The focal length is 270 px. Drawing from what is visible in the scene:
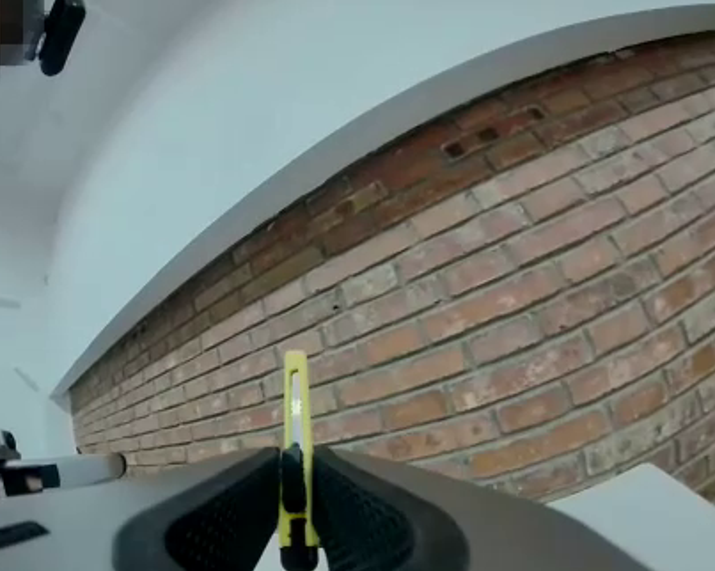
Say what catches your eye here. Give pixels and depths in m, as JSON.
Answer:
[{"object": "utility knife", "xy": [295, 437], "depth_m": 0.101}]

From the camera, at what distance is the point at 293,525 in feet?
0.27

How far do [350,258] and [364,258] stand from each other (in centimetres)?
2.9

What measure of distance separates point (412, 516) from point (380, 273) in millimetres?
457

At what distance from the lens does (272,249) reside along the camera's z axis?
60.8 cm

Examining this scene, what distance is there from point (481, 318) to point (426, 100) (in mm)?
381

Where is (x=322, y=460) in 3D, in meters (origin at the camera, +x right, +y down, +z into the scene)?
(-0.012, 0.068, 0.090)

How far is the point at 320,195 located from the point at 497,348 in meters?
0.46

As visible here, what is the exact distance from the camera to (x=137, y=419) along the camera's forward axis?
27.05 inches

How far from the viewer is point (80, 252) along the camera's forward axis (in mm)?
910

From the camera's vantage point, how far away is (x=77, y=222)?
1059 mm

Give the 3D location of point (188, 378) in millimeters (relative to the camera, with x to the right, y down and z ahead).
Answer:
(-471, 258, 626)

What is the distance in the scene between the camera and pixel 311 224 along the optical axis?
582 mm

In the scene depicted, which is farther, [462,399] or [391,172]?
[391,172]

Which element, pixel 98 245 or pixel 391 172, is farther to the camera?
pixel 98 245

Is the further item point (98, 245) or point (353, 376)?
point (98, 245)

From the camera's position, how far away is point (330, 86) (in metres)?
0.47

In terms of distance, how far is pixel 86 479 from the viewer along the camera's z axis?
0.356 ft
